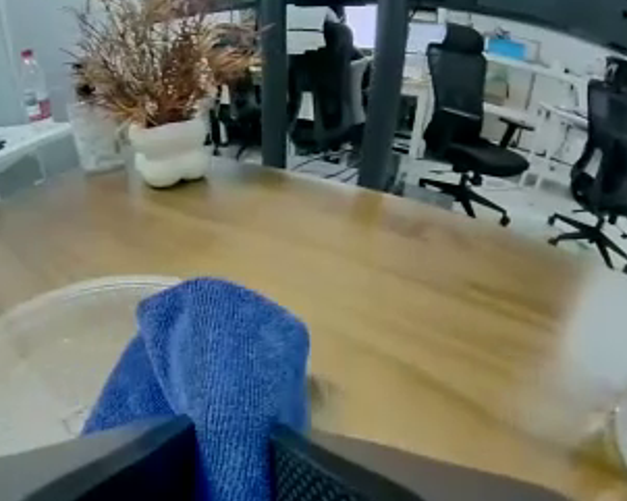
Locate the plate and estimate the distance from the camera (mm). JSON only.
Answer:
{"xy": [28, 364], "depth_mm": 139}

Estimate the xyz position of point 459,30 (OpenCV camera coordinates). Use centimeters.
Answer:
(92.6, -129.9, 167.4)

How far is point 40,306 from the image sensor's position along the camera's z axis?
0.566ft

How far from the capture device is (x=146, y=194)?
1.171 ft

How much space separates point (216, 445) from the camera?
91mm

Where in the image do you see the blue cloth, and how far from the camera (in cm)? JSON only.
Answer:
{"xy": [216, 445], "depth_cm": 9.1}

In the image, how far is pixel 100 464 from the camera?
0.06 m

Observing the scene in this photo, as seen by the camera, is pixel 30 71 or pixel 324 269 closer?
pixel 324 269

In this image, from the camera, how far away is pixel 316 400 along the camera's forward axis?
6.39 inches

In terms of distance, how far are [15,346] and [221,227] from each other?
8.20 inches

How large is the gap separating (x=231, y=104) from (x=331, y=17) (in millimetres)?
1241

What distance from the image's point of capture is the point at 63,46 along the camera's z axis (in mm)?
967

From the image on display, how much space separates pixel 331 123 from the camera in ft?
5.91

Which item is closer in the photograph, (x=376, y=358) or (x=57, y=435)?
(x=57, y=435)

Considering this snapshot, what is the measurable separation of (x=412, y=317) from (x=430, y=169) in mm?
2194

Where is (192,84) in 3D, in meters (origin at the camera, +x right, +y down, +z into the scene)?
(-0.128, -0.189, 0.311)

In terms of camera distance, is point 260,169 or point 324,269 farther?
point 260,169

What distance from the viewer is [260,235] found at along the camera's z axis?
0.29m

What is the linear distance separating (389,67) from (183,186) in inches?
13.84
